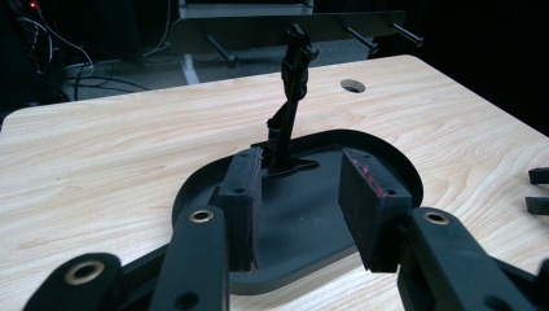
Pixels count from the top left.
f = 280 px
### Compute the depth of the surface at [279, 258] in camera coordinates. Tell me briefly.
Maybe 28.1 centimetres.

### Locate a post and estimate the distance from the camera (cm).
[294, 84], 23.9 centimetres

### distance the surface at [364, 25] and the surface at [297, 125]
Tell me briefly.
It comes to 19.7 centimetres.

